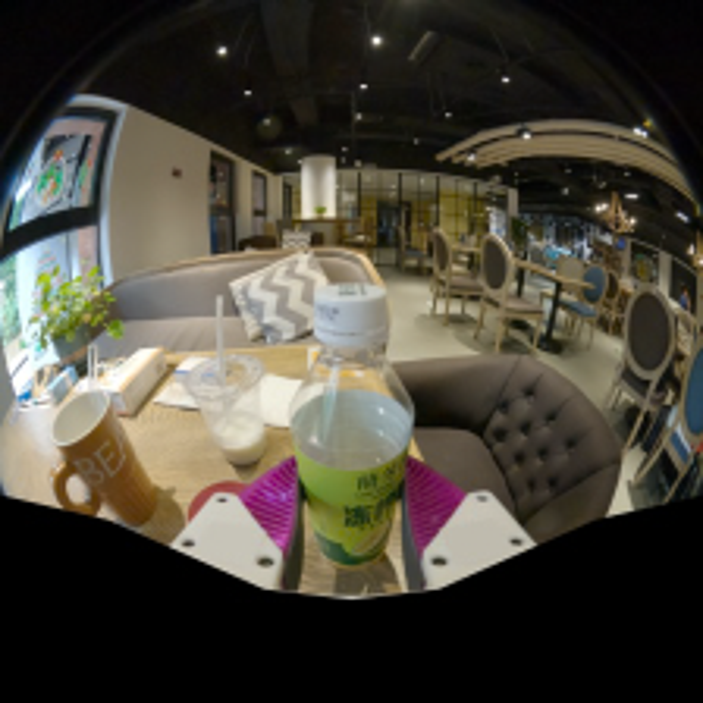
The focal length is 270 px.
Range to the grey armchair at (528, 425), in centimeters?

53.6 cm.

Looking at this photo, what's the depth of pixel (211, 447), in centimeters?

30.1 cm.

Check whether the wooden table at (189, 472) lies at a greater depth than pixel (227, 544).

Yes.

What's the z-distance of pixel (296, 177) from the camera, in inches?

212.2 in.

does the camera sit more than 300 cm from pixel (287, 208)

Yes.

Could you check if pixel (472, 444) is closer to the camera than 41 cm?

No.

